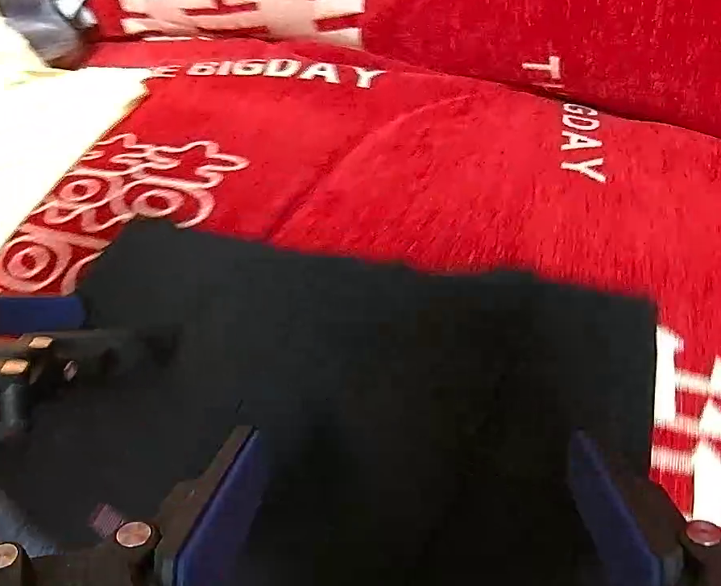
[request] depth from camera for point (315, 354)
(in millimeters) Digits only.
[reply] 174
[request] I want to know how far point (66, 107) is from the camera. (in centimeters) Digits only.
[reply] 42.5
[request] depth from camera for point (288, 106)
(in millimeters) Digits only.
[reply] 419
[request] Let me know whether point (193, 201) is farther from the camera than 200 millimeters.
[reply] Yes
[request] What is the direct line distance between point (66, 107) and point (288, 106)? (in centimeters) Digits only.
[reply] 24.6
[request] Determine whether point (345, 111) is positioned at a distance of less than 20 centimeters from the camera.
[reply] No
